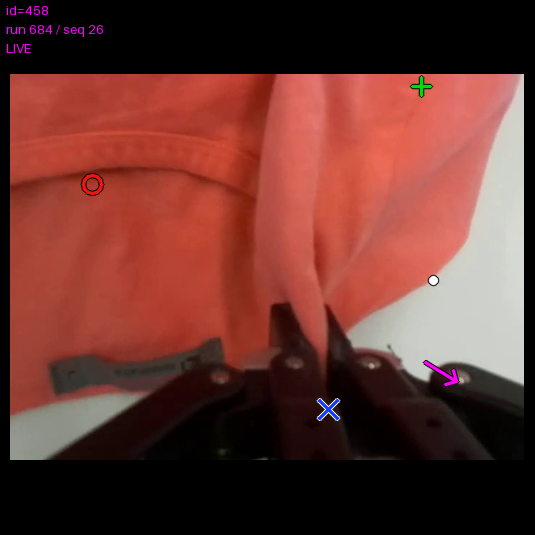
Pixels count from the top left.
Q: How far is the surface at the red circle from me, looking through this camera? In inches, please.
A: 6.6 in.
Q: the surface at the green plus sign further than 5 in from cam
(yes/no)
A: Yes.
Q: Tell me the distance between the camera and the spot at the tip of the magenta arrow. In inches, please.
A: 4.8 in.
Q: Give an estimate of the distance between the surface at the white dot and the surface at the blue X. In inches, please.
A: 5.1 in.
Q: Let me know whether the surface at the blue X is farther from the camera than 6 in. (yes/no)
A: No.
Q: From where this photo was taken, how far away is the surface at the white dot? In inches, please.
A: 8.6 in.
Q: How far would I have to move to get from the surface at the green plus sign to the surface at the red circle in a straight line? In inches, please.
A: 4.1 in.
